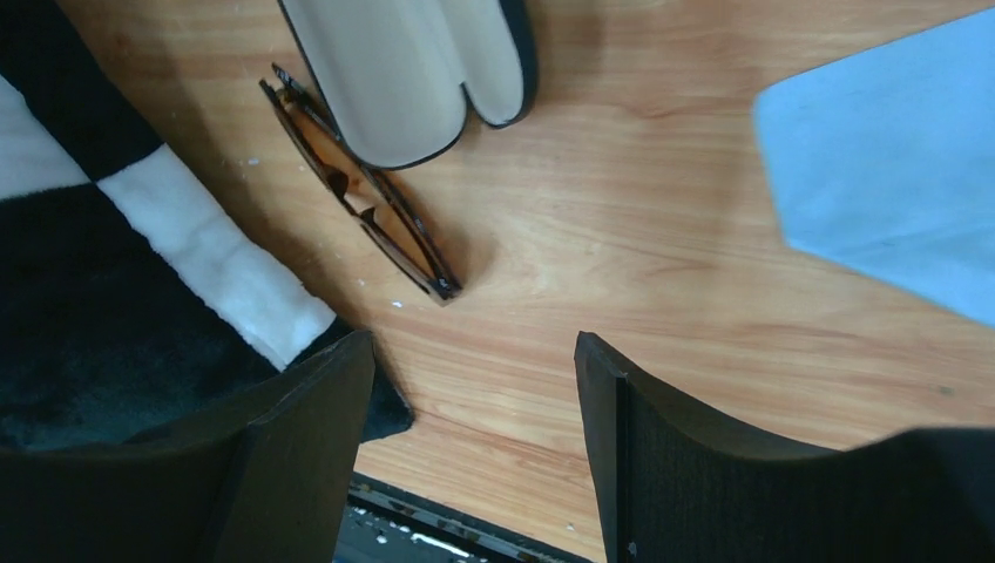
the light blue cloth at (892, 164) lateral offset from the jaws (inches) = right by 5.9
the light blue cloth depth value (inches) = 7.1
